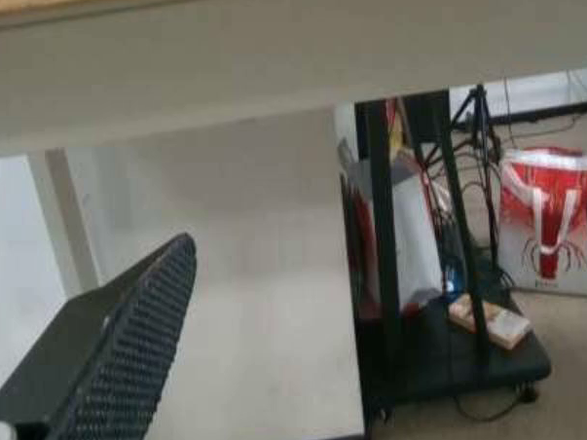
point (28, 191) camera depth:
0.862 metres
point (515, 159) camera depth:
1.313 metres
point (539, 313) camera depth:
1.260 metres
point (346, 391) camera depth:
0.947 metres
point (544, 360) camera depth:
0.992 metres
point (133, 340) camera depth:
0.096 metres
